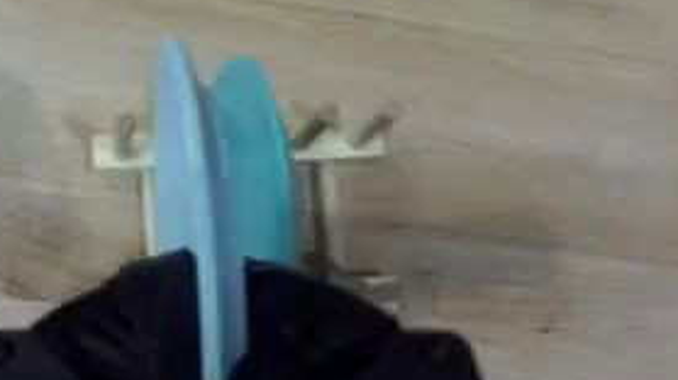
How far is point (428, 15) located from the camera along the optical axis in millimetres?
428

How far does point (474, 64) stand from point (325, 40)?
2.78 inches

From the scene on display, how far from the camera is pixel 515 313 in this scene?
16.35 inches

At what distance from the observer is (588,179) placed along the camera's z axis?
1.424ft

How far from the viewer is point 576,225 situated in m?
0.429

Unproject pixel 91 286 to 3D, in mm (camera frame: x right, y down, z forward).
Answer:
(-106, 41, 371)

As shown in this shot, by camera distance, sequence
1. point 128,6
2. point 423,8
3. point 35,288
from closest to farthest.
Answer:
point 35,288 < point 128,6 < point 423,8

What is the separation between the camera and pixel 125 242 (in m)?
0.377

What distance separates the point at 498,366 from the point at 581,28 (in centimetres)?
16.5

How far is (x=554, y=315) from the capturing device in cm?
42.0

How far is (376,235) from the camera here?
40.5 centimetres

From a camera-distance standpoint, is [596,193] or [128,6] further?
[596,193]

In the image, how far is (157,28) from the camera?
1.297 ft

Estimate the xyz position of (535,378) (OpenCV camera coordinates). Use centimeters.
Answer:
(8.6, 8.5, 41.3)

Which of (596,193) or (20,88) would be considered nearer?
(20,88)

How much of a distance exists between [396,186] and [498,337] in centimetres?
8.1

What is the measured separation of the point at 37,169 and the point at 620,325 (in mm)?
271
